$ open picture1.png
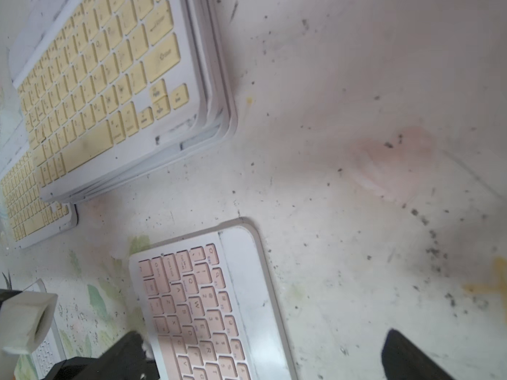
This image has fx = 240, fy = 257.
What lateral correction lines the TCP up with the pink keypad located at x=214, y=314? 40 mm to the left
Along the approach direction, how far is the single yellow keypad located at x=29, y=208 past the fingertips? ~245 mm
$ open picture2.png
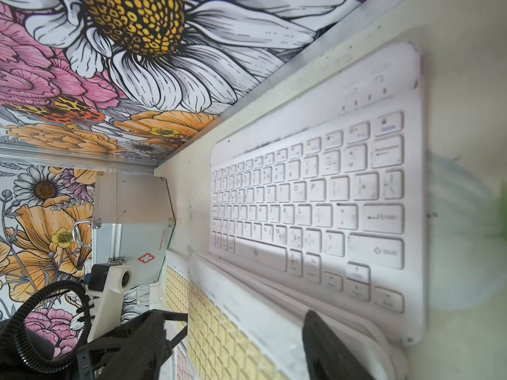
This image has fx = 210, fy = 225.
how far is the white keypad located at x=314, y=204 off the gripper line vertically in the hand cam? 10 mm up
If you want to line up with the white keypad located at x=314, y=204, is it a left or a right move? right
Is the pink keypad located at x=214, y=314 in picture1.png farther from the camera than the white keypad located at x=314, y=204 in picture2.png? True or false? true
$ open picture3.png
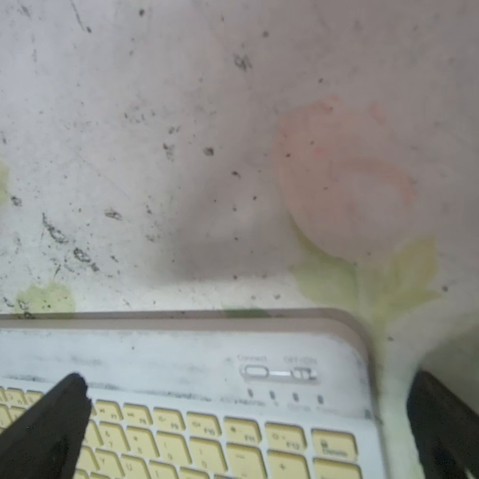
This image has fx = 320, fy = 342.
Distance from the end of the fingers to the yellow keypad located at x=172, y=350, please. ~41 mm
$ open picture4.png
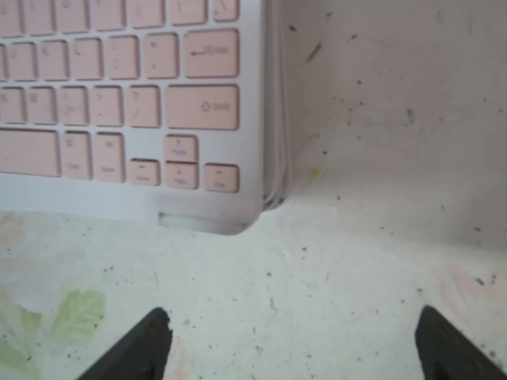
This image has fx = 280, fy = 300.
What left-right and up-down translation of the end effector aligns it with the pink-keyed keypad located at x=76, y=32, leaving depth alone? 90 mm to the left and 82 mm up
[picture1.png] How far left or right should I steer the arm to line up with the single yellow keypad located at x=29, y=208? 339 mm to the left
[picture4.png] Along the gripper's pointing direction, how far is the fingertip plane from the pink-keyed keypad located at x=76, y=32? ~61 mm
